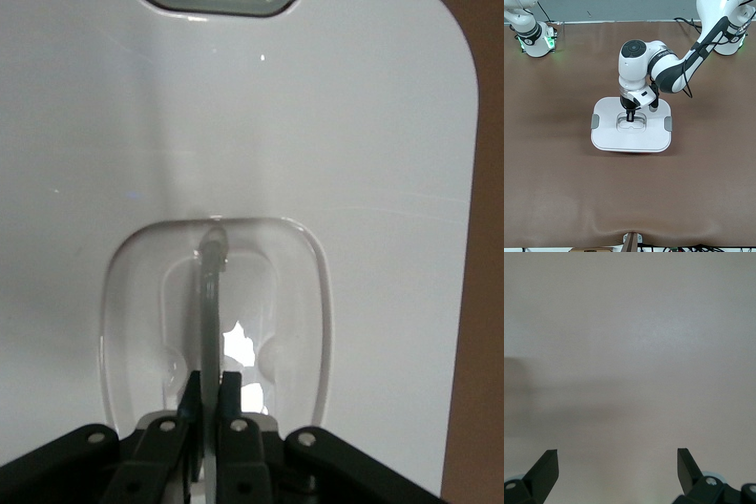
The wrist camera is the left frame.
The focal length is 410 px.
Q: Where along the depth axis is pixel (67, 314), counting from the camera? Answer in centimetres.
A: 17.5 cm.
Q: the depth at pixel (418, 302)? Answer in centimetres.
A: 25.5 cm.
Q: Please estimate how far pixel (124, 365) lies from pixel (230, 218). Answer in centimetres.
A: 8.1 cm.
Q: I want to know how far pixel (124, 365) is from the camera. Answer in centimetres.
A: 17.9 cm.
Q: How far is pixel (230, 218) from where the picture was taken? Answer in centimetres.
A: 17.8 cm.
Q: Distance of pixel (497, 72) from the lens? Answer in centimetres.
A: 34.4 cm.
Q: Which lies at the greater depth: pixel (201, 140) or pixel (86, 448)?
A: Pixel (201, 140).
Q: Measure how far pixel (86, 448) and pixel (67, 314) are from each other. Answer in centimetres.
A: 8.4 cm.
